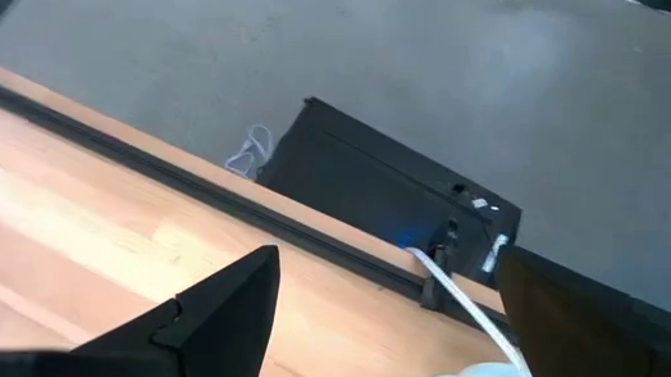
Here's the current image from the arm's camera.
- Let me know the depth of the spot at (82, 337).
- approximately 38 cm
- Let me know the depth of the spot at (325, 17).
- approximately 144 cm
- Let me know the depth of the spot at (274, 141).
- approximately 133 cm
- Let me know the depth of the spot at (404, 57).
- approximately 138 cm
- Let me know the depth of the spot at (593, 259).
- approximately 117 cm
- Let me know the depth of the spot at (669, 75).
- approximately 130 cm
